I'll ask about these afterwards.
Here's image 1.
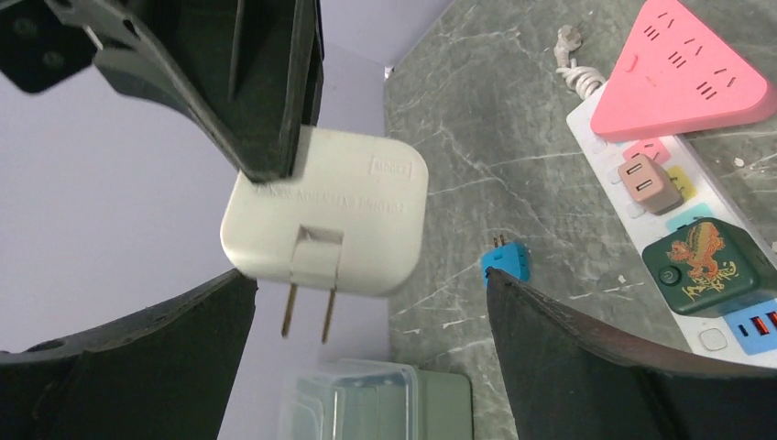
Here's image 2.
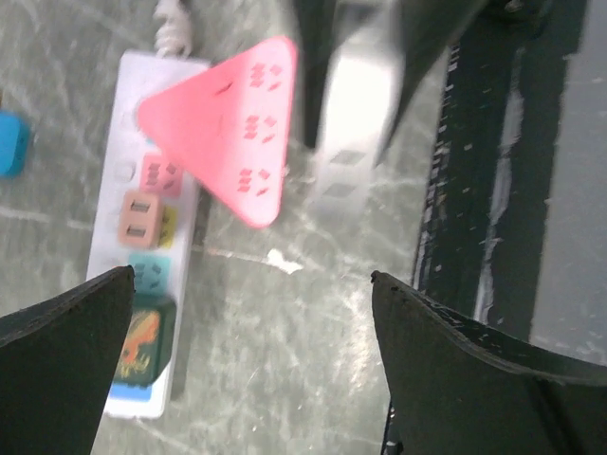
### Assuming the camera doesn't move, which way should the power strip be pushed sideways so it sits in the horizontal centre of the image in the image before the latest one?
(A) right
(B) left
B

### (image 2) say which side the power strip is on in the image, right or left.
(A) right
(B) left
B

